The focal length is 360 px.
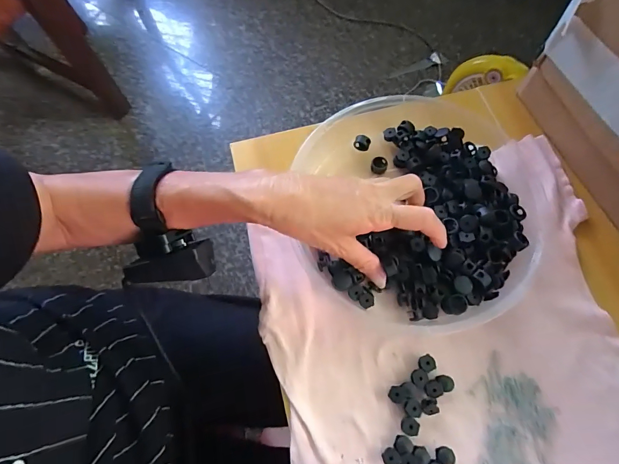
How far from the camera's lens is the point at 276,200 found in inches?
10.44

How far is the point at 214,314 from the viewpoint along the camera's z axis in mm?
429

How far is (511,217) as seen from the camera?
0.333 metres

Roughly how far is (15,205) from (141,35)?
1171mm

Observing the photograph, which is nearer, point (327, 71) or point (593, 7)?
point (593, 7)

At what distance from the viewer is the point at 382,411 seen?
29.7 cm

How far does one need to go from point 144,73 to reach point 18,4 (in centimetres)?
41.0

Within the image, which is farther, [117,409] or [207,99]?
[207,99]

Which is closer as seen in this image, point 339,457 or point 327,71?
point 339,457

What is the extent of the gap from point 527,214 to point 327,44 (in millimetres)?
1035

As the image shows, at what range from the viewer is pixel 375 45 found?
1.145 meters

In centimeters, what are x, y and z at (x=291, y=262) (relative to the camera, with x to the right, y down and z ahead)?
(-1.7, 2.9, 33.7)

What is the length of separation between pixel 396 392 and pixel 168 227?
0.232 meters

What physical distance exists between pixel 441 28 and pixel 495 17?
167 millimetres

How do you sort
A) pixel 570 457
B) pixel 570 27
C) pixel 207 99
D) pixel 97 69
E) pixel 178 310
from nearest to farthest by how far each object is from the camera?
pixel 570 457
pixel 570 27
pixel 178 310
pixel 97 69
pixel 207 99

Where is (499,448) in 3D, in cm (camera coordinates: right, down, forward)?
(15.2, 17.3, 28.3)

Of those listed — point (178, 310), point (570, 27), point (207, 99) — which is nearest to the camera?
point (570, 27)

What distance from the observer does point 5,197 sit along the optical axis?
0.858 feet

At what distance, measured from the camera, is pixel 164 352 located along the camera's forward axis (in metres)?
0.392

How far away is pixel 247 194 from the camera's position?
26.9cm

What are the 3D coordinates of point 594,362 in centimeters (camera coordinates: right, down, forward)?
(24.6, 11.3, 30.4)

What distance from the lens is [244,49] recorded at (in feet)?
3.779

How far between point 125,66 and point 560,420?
52.26 inches
